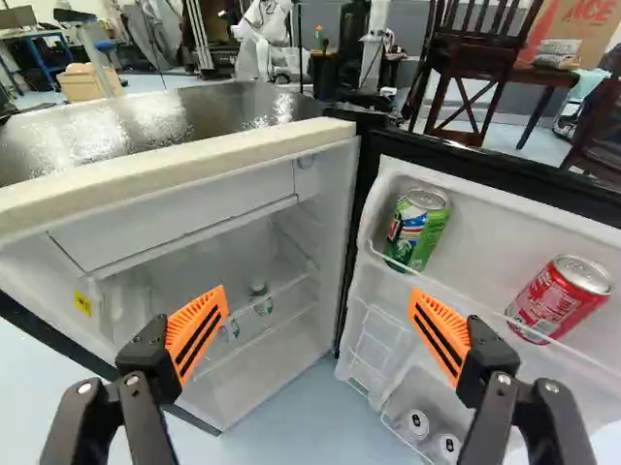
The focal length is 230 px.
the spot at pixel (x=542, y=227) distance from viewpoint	253 mm
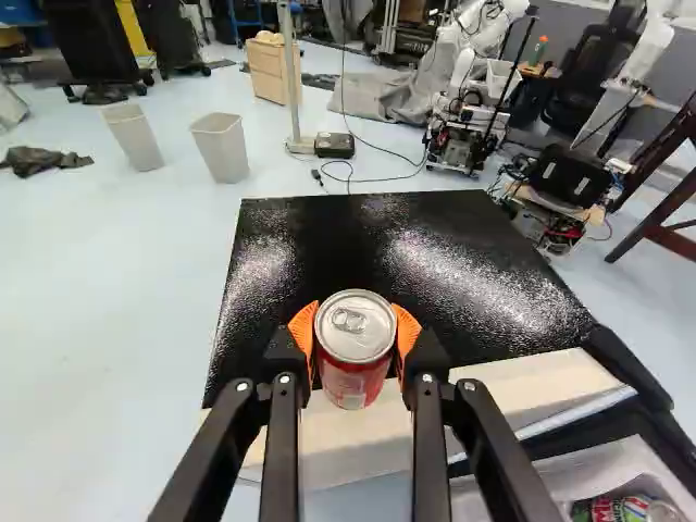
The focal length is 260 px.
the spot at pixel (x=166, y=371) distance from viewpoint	1008 mm
